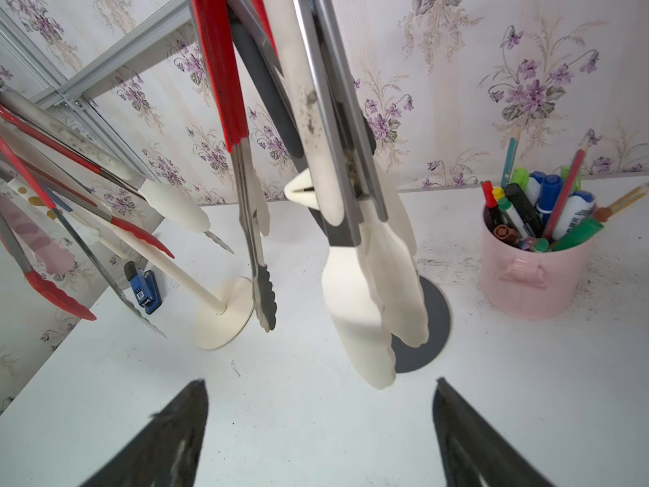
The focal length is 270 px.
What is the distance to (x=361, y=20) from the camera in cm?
41.3

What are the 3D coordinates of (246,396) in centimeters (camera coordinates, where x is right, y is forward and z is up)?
(-11.3, 39.1, -20.6)

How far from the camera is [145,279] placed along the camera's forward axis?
0.65 metres

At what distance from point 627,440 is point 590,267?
170 millimetres

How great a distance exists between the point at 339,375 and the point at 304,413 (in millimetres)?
62

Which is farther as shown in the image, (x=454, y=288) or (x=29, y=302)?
(x=29, y=302)

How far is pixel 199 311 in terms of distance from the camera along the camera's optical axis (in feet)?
1.75

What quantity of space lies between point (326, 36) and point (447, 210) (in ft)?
1.35

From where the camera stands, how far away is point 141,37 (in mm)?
484

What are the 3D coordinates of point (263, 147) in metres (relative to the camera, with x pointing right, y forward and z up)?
(-0.143, 0.631, 0.208)

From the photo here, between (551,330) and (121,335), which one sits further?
(121,335)

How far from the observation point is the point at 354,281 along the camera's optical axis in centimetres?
14.2

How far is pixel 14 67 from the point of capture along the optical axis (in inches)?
24.11

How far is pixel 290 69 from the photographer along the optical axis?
0.11 meters

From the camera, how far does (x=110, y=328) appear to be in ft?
2.03

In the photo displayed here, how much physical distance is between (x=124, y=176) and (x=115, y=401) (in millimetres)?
402

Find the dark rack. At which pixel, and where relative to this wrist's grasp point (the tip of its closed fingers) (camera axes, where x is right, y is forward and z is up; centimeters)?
[438,311], offset (15.2, 26.9, -3.3)

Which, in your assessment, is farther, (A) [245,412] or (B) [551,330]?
(A) [245,412]
